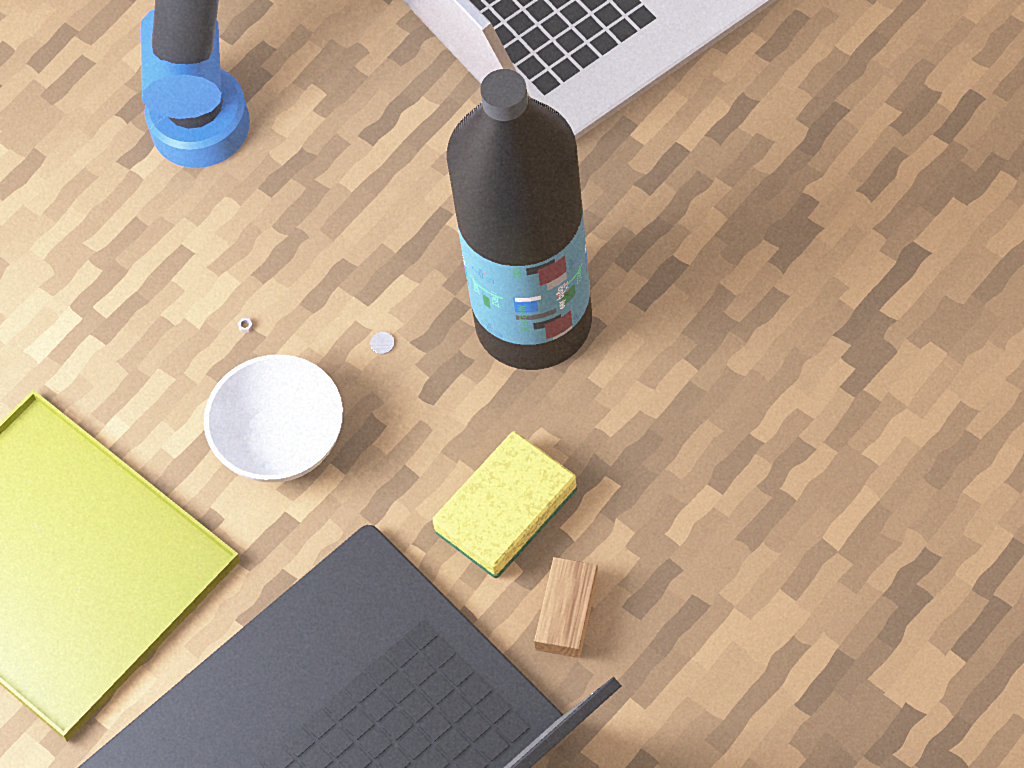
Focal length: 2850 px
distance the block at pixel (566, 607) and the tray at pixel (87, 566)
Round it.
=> About 0.3 m.
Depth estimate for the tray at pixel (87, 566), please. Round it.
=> About 2.0 m.
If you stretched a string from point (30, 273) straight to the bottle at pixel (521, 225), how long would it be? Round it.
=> About 0.5 m.
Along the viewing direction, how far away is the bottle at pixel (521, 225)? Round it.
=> About 1.9 m.
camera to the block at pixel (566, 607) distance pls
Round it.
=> About 2.0 m.
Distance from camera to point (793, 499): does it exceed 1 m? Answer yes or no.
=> Yes.
